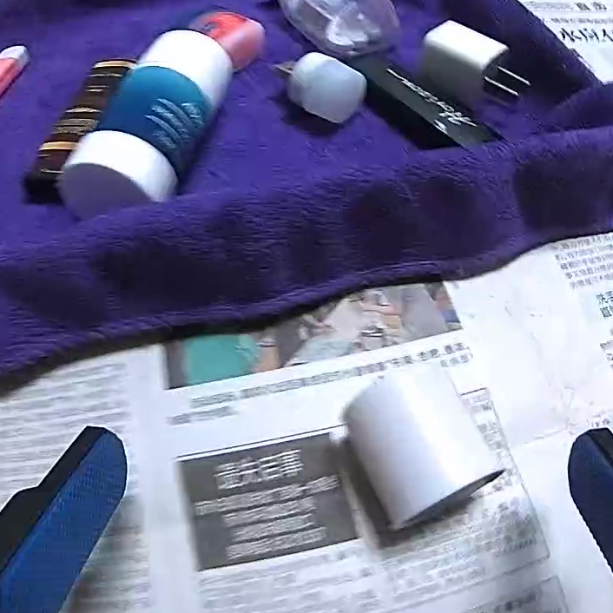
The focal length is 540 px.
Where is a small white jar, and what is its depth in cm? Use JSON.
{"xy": [423, 456], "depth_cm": 11.1}
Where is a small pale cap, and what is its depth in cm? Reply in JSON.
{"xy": [327, 87], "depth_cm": 19.1}
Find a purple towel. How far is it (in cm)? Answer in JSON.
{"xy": [271, 234], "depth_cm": 14.0}
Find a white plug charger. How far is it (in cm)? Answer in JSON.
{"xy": [466, 56], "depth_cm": 19.7}
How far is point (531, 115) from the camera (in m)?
0.20
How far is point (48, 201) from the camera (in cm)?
17.5
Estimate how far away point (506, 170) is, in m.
0.15
